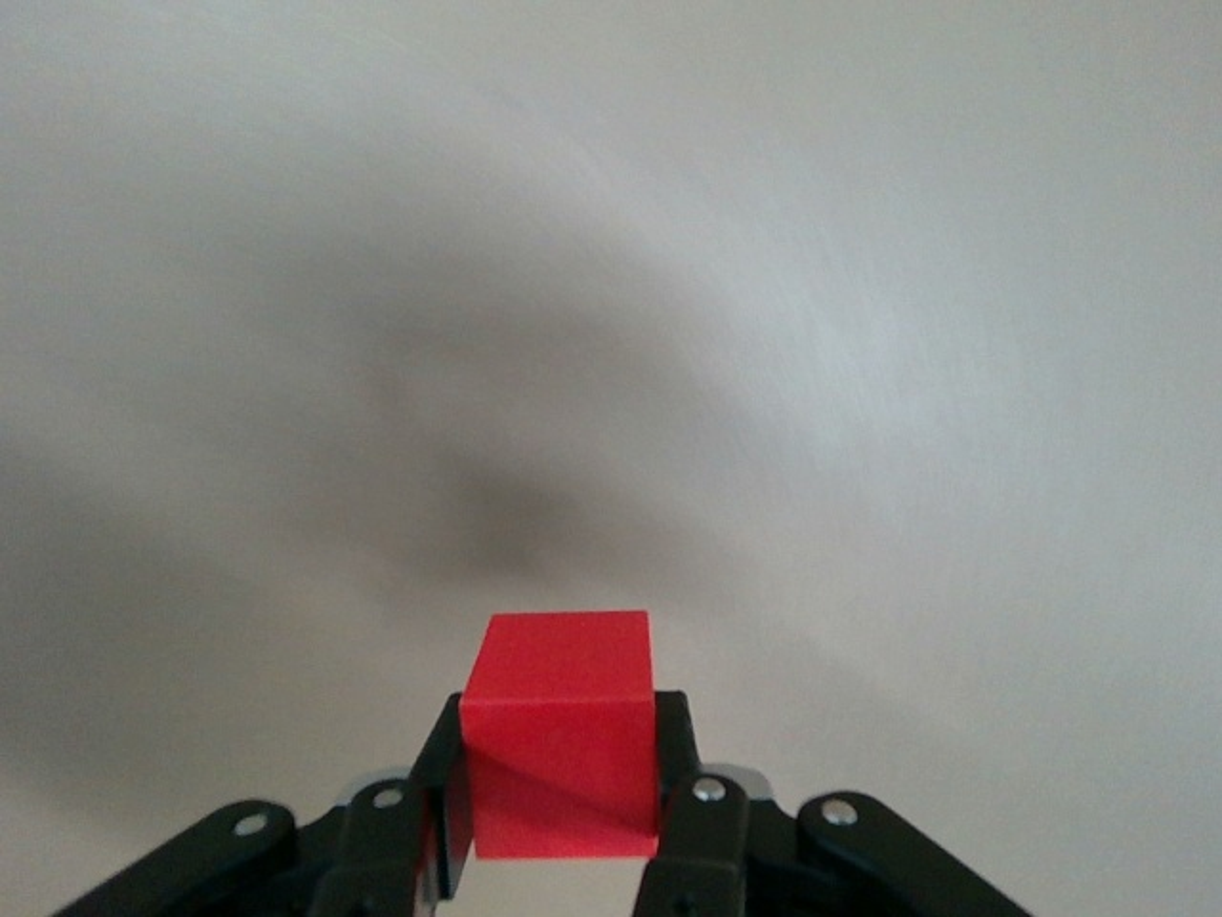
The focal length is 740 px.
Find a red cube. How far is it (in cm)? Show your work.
Location: (558, 698)
Opposite edges: (555, 614), (562, 857)
Apparent span = √((562 - 555)² + (857 - 614)²) = 243 px
True span ≈ 4.4 cm
Distance from the camera = focal length × true span / apparent span = 740 × 4.4 / 243 = 13.4 cm
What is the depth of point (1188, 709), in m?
0.24
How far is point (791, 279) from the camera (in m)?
0.22
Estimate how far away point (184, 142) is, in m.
0.23
